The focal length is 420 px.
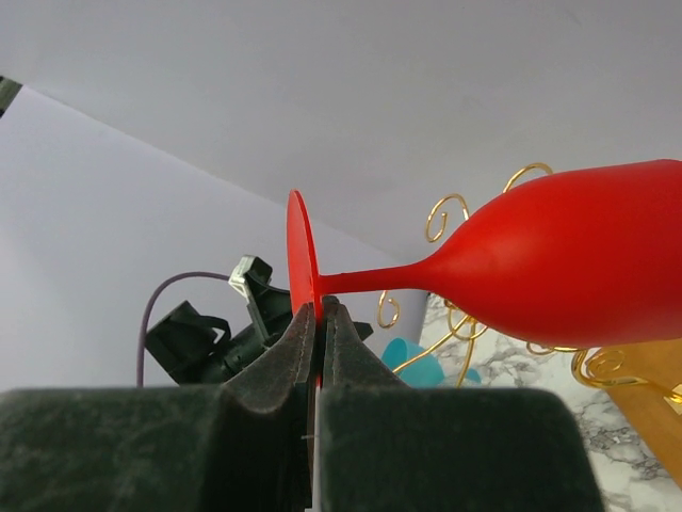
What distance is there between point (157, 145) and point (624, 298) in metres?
0.884

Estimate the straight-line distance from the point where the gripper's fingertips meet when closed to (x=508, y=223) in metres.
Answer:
0.075

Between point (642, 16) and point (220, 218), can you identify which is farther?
point (220, 218)

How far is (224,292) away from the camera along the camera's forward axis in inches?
33.36

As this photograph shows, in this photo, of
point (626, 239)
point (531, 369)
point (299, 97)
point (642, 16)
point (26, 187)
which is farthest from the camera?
point (26, 187)

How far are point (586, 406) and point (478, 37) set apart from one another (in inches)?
19.18

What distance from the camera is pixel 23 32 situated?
634 mm

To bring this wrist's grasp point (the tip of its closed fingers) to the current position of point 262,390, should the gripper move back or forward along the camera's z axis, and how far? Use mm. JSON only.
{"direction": "back", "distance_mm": 74}

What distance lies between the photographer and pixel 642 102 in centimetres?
45.7

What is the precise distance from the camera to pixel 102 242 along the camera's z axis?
77.2 cm

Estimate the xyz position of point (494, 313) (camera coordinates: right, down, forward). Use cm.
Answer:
(5.8, 2.1, 15.9)

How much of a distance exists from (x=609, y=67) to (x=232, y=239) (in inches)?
27.50

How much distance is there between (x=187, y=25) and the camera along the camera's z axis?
537 mm

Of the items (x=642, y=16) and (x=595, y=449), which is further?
(x=595, y=449)

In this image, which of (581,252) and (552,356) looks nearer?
(581,252)

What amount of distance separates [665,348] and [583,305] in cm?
45.8

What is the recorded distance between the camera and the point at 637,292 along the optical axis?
0.140m

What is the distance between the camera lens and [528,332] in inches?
6.28

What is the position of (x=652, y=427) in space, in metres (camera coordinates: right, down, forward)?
(0.347, 0.189, 0.464)

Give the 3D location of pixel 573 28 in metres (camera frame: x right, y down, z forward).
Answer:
(0.224, -0.225, 0.402)

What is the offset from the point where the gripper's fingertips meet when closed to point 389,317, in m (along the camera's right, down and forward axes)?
(0.115, 0.121, 0.859)

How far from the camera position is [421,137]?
2.021 ft

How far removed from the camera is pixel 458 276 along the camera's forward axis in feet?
0.525

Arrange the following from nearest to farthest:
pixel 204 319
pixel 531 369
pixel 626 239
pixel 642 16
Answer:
pixel 626 239, pixel 642 16, pixel 204 319, pixel 531 369

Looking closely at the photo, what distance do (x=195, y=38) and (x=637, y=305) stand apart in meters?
0.598

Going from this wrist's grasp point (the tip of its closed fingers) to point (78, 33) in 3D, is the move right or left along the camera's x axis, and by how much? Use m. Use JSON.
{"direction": "left", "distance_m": 0.383}

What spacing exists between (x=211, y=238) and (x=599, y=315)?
2.643 feet
